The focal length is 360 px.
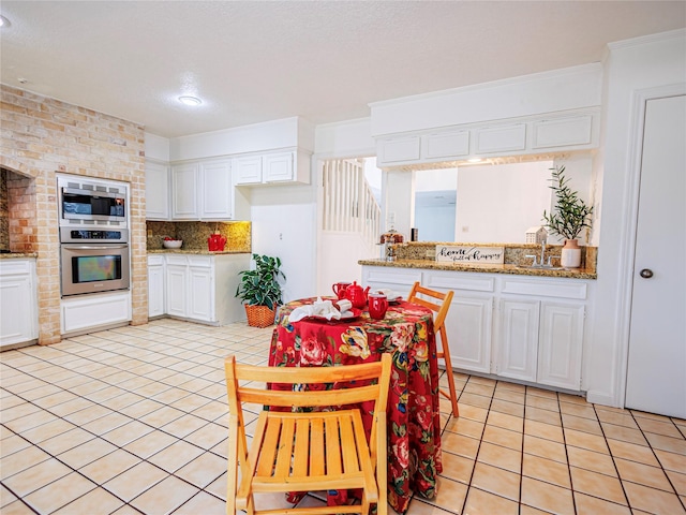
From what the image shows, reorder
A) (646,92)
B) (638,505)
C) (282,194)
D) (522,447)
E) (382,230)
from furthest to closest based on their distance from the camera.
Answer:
(282,194)
(382,230)
(646,92)
(522,447)
(638,505)

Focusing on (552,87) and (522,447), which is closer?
(522,447)

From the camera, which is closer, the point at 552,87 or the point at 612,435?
the point at 612,435

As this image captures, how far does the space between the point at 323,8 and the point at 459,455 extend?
2.76 metres

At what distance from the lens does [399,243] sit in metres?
3.93

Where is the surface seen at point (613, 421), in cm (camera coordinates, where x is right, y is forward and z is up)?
(183, 242, -111)

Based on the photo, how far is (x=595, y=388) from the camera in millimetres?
2678

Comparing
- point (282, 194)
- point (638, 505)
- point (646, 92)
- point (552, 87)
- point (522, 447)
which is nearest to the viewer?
point (638, 505)

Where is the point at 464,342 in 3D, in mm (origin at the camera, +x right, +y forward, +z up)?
(1054, 3104, -739)

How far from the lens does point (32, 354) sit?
350cm

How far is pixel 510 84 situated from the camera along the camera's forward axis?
311 centimetres

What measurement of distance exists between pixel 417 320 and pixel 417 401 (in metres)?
0.36

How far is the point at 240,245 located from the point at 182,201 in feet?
3.47

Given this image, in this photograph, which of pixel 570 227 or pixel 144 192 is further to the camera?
pixel 144 192

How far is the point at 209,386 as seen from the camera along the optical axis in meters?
2.84

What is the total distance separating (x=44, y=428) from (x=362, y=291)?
2155 mm

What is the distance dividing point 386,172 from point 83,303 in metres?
3.79

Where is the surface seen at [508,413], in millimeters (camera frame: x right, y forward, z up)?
(1154, 2494, -1086)

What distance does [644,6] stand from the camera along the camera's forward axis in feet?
6.94

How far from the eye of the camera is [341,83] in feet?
10.7

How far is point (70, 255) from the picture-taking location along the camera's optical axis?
13.0 ft

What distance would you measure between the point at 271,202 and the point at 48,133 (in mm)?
2506

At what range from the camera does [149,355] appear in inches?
139
